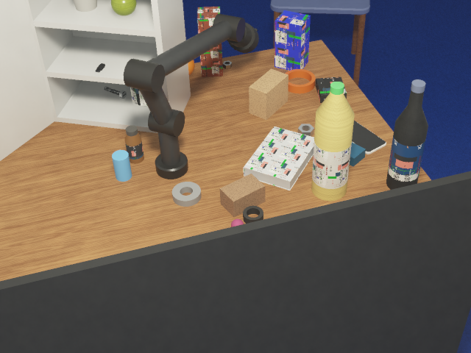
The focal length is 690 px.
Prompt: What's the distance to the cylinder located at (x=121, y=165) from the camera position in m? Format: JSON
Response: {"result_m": 1.75}

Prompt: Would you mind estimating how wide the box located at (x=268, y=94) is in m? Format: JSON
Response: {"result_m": 0.15}

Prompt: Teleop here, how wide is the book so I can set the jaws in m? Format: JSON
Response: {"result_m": 0.13}

